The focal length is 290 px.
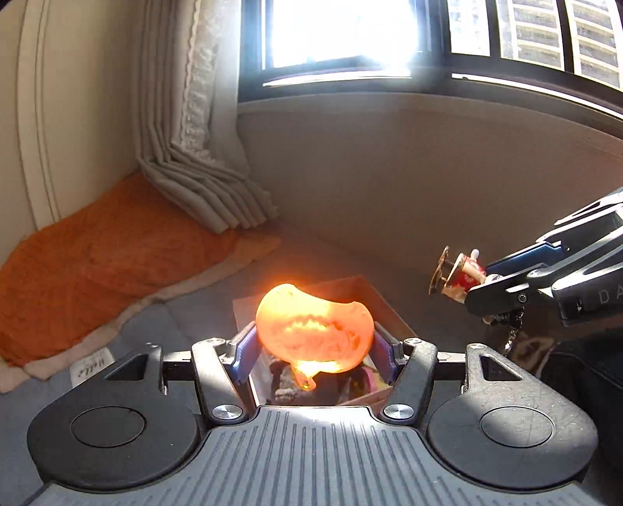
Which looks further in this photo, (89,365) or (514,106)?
(89,365)

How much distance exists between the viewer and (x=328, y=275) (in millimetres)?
537

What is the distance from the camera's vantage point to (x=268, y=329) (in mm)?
131

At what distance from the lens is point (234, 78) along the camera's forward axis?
59.4 cm

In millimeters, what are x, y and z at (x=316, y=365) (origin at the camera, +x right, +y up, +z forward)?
(2, -49, 123)

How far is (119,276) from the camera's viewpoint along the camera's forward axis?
0.443 metres

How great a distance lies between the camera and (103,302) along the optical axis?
0.416 metres

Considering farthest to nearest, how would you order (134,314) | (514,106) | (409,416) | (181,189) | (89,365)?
(181,189), (134,314), (89,365), (514,106), (409,416)

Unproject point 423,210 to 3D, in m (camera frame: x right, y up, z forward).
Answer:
(0.187, 0.077, 0.458)

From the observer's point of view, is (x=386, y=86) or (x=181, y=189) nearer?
(x=386, y=86)

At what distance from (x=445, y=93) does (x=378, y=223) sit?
10.79 inches

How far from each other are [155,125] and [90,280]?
34.0 cm

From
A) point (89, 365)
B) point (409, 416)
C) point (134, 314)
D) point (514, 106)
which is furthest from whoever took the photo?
point (134, 314)

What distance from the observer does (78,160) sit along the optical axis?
21.26 inches

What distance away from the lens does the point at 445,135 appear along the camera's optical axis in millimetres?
374

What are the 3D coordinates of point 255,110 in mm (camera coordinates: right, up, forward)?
(-133, 341, 611)

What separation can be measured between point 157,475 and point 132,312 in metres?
0.499

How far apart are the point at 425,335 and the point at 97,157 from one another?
84.4 cm

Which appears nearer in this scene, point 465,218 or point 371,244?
point 465,218

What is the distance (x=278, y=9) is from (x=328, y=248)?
0.617m

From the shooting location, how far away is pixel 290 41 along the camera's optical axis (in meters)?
0.551

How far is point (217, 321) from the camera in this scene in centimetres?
43.5

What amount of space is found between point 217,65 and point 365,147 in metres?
0.408
